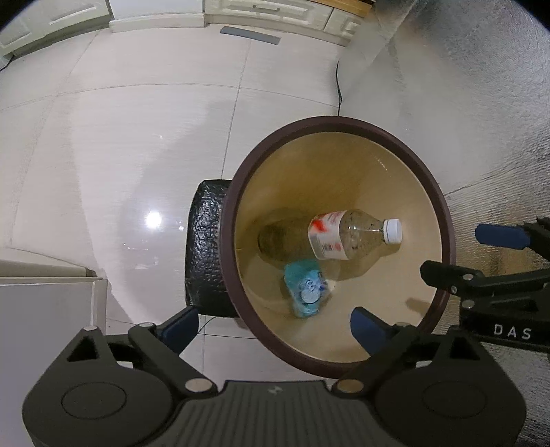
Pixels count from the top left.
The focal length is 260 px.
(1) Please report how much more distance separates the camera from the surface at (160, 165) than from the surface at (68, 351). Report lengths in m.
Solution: 0.602 m
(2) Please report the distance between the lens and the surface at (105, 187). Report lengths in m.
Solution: 0.632 m
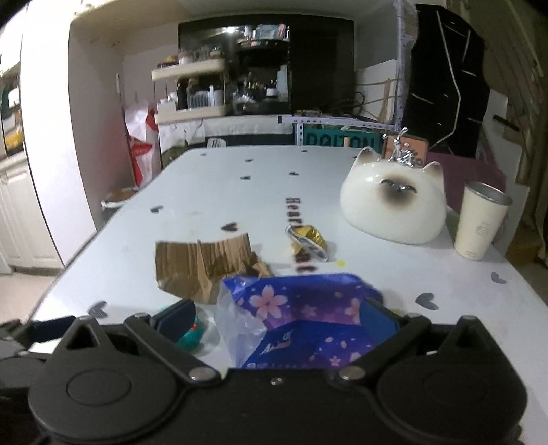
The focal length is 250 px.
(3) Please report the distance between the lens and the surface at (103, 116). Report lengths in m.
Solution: 0.999 m
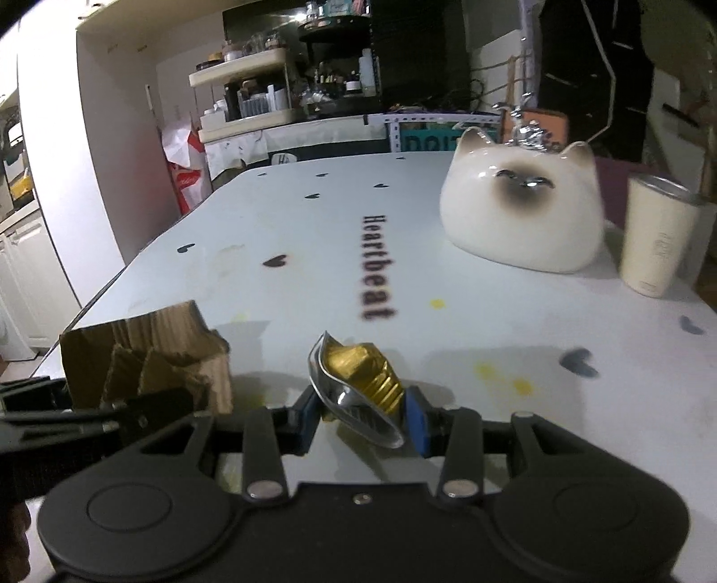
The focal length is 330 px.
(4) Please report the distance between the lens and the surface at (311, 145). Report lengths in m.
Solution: 0.897 m
